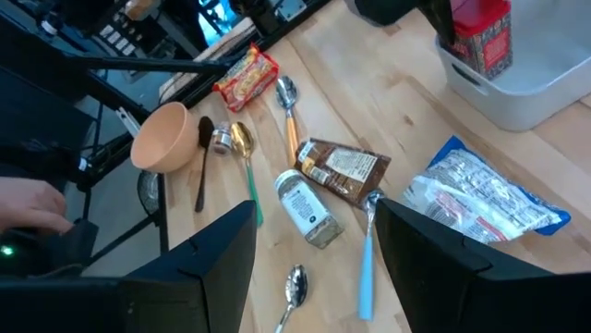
What is the distance that the fingertips are from the bin seen at <545, 88>? Give it in cm.
29cm
What is the distance that the fingertips are from the jar seen at <480, 38>? Give it in cm.
29cm
